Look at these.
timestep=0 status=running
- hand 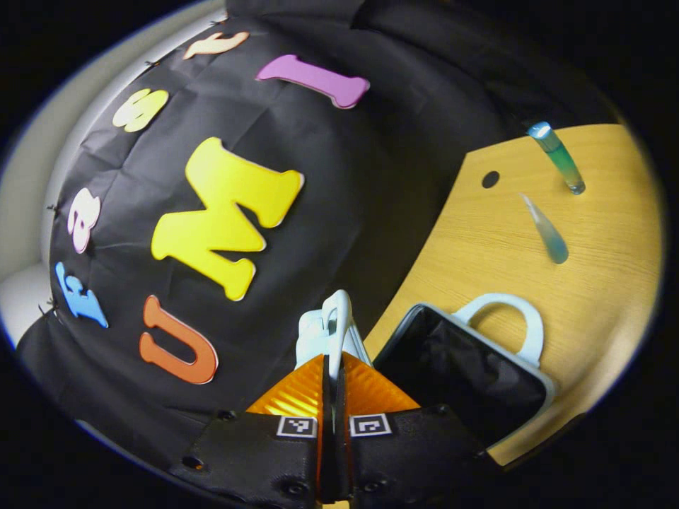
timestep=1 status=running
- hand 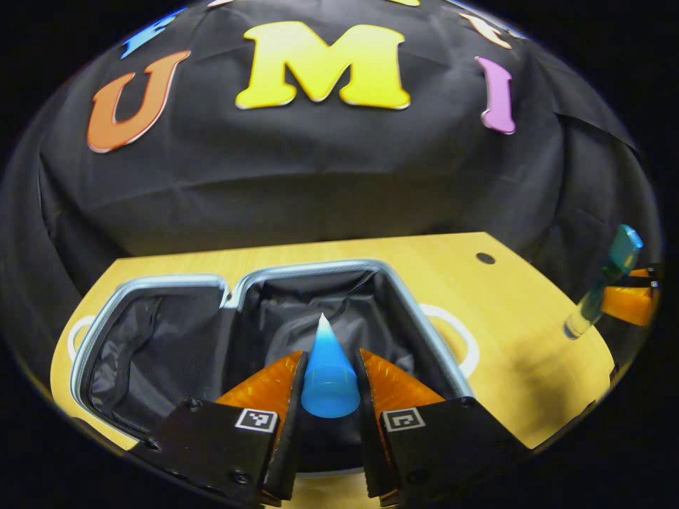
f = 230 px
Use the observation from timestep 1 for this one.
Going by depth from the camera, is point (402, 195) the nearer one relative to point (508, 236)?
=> Yes
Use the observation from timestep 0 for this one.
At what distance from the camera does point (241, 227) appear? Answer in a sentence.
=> I'd estimate 41.2cm.
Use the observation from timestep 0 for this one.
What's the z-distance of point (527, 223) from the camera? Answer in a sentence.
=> I'd say 28.0cm.
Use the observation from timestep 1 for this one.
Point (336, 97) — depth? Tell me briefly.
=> Approximately 29.9cm.
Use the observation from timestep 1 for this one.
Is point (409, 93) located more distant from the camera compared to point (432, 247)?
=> No
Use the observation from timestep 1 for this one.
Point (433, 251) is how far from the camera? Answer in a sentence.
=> It's 47.2cm away.
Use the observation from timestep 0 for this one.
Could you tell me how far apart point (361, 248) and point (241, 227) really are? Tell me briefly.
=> Straight line: 24.8cm.
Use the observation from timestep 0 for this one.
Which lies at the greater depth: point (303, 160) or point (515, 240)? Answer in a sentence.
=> Point (303, 160) is the more distant one.
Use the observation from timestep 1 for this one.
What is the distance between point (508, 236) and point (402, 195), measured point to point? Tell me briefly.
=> About 46.8cm apart.
